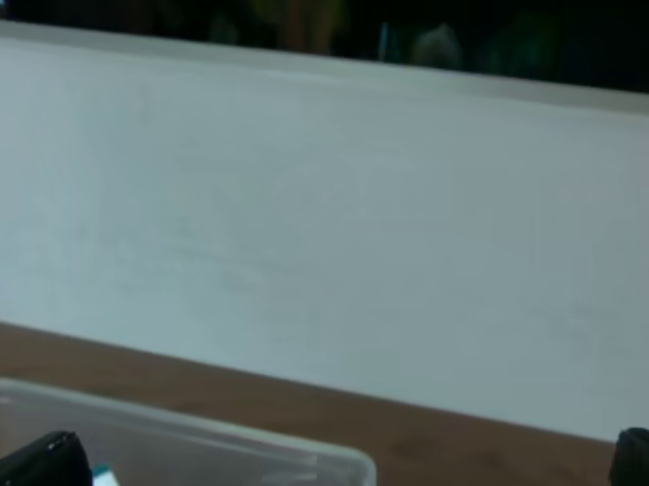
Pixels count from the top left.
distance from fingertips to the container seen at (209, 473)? 36.8 centimetres
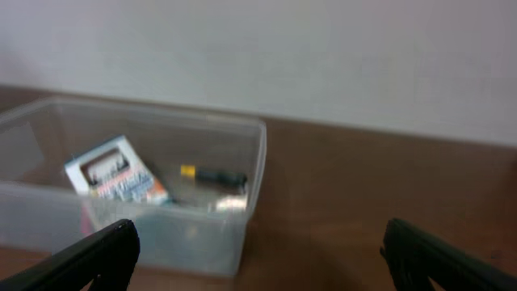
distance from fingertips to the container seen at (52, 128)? 38.8 centimetres
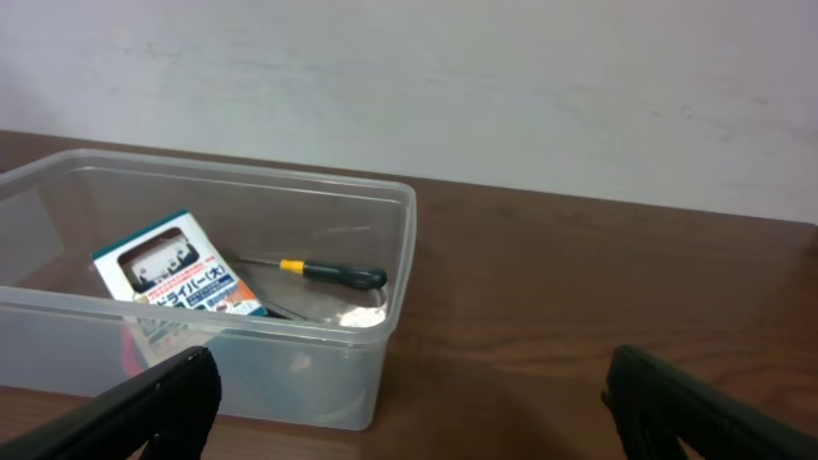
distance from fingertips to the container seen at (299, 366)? 14.6 centimetres
